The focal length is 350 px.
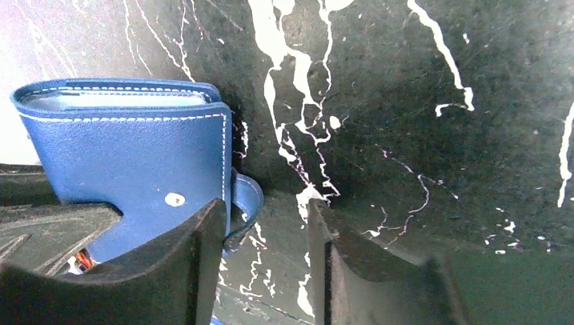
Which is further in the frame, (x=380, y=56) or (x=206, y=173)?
(x=206, y=173)

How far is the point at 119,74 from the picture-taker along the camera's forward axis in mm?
169

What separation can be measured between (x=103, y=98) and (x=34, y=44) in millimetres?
109

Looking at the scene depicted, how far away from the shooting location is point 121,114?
0.120 m

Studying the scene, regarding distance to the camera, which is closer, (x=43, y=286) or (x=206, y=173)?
(x=43, y=286)

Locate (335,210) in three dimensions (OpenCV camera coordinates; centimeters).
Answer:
(2.1, 2.1, 14.8)

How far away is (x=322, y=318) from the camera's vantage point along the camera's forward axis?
0.305ft

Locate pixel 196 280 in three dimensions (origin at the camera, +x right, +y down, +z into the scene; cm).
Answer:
(-2.5, 3.2, 9.3)

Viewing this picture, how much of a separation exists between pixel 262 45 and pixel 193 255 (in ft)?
0.239

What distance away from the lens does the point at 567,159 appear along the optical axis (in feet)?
0.305

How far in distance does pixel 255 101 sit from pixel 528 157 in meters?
0.091

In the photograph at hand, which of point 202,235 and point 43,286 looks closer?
point 43,286

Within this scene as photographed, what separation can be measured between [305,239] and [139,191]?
0.261ft

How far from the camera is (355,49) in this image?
105 mm

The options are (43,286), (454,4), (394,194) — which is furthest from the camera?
(394,194)

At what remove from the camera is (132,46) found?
15.3 centimetres

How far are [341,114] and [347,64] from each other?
18mm

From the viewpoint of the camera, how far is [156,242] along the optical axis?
0.310 feet

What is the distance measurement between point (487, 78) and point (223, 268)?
0.193 metres

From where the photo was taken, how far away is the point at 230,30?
0.123 metres

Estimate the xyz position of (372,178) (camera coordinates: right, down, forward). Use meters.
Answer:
(0.031, 0.006, 0.128)

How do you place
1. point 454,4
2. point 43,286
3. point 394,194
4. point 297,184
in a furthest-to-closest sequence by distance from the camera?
point 297,184
point 394,194
point 454,4
point 43,286

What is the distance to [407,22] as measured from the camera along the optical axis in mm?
94
